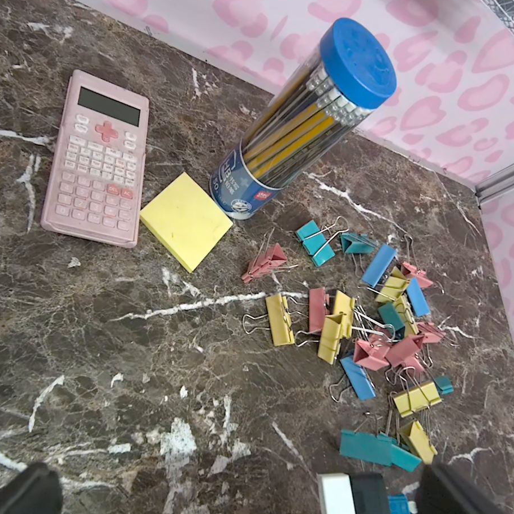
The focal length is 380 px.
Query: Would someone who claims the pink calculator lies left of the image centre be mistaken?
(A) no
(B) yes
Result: A
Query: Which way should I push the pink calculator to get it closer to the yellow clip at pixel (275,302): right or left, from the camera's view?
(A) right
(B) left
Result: A
